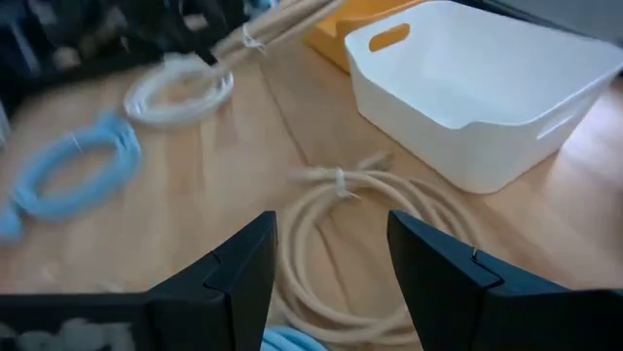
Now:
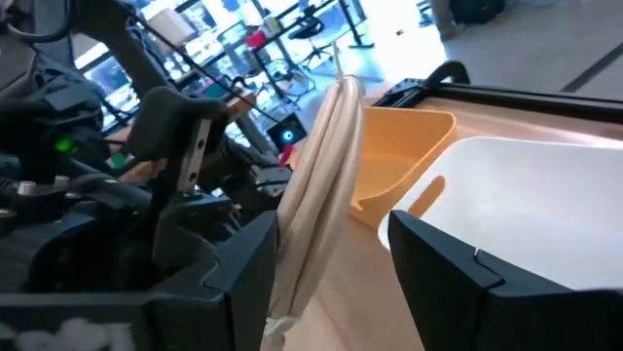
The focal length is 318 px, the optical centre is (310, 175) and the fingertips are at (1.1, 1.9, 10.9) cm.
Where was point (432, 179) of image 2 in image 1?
[398, 24]
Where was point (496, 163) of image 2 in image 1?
[454, 26]
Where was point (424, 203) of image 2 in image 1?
[384, 41]
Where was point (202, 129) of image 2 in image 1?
out of view
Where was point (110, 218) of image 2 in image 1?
out of view
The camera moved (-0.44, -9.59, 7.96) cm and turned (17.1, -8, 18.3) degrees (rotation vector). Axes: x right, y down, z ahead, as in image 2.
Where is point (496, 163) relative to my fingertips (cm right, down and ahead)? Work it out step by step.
Same point in image 1: (454, 26)
Lens distortion: small
Corrected for the turn = (454, 26) rotated by (-17.1, 8, -18.3) degrees = (453, 82)
Parallax in y = 82 - 163 = -81 px
Pixels from centre = 82 - 175 = -93 px
Depth = (focal length · move down - pixels from centre · move ahead) / parallax = (318 · (-9.59) - (-93) · 7.96) / (-81) = (-3049.62 - (-740.28)) / (-81) = -2309.34 / (-81) = 28.5 cm
Right of the camera ≈ 16.9 cm
Down from the camera ≈ -1.1 cm
From the fingertips = (right, down, depth) - fingertips = (16.9, -1.1, 28.5) - (1.1, 1.9, 10.9) = (15.8, -3.0, 17.6) cm
Is that point where the fingertips would close? no
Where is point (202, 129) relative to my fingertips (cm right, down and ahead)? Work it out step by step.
Same point in image 1: out of view, so can't triangulate
Depth by eye ≈ 17.8 cm
Right of the camera = (x - centre x) · depth / focal length = (202 - 310) · 17.8 / 318 = -6.0 cm
Down from the camera = (y - centre y) · depth / focal length = (129 - 175) · 17.8 / 318 = -2.6 cm
From the fingertips = (right, down, depth) - fingertips = (-6.0, -2.6, 17.8) - (1.1, 1.9, 10.9) = (-7.1, -4.5, 6.9) cm
Is that point where the fingertips would close? no
